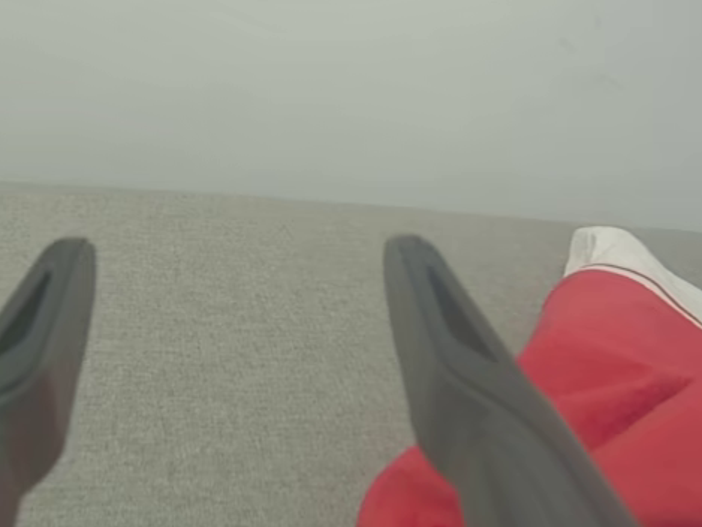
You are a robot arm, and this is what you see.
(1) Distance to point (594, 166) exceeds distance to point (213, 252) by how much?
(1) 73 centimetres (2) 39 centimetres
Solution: (2)
